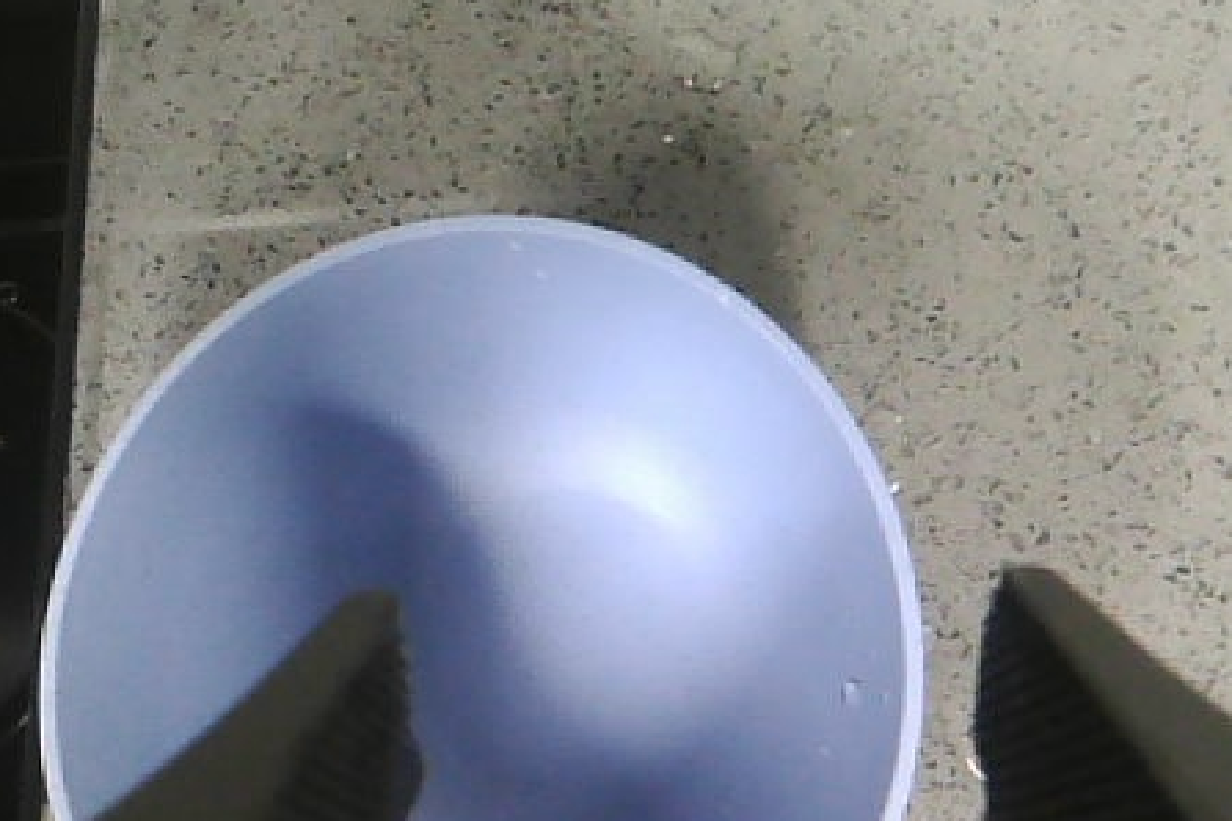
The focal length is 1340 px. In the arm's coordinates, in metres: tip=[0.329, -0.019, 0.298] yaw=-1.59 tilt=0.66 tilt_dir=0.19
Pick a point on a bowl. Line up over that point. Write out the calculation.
Bowl: at (489, 604)
Spot straight below the gripper: (826, 690)
Gap right in the image ≈ -0.075 m
Gap up in the image ≈ 0.021 m
Image right, in the arm's axes = (cos(yaw), sin(yaw)) = (cos(-1.59), sin(-1.59)) = (-0.019, -1.000)
Image up, in the arm's axes = (-sin(yaw), cos(yaw)) = (1.000, -0.019)
Move = gap right × image right + gap up × image up = -0.075 × (-0.019, -1.000) + 0.021 × (1.000, -0.019) = (0.022, 0.075) m
Goal = tip + move = (0.329, -0.019) + (0.022, 0.075) = (0.351, 0.056) m
Length of the move = √(0.022² + 0.075²) = 0.078 m
Already lined up (within 0.02 m)? 0.078 ≥ 0.02, so no
